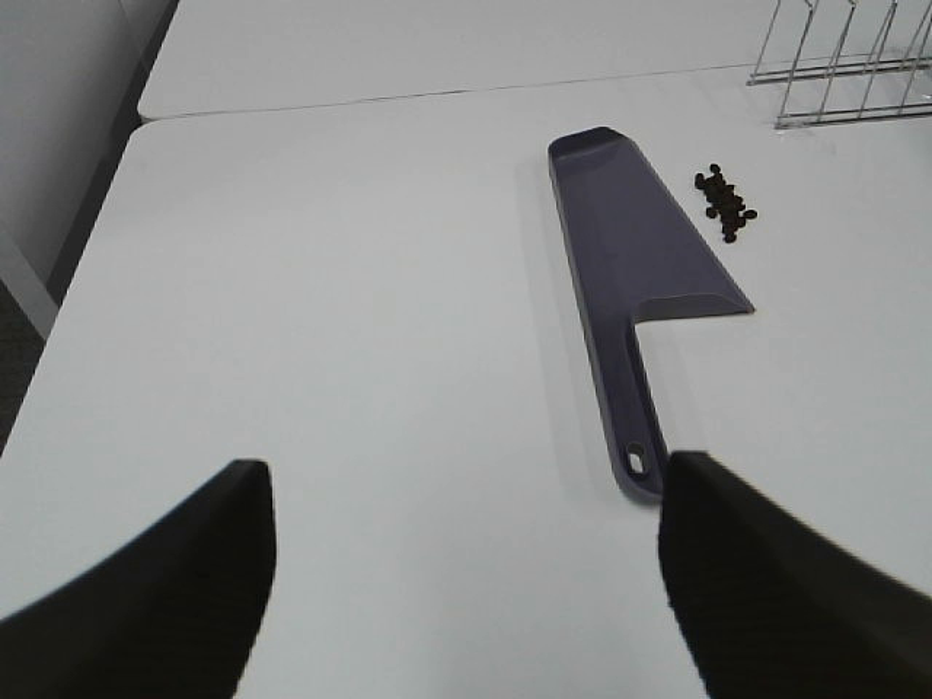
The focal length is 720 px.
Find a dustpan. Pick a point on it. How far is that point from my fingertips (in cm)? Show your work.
Where the fingertips would meet: pixel (462, 506), depth ~ 12.1 cm
Dustpan: pixel (641, 262), depth ~ 50.3 cm
Forward = object depth - fingertip depth = 50.3 - 12.1 = 38.2 cm
Right of the fingertips ~ 12.5 cm
Down from the fingertips ~ -7.0 cm
Total distance = sqrt(forward**2 + right**2 + down**2) = sqrt(38.2**2 + 12.5**2 + (-7.0)**2) = 40.8 cm
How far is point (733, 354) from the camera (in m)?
0.45
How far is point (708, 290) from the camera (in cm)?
48.4
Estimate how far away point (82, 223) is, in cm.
65.6
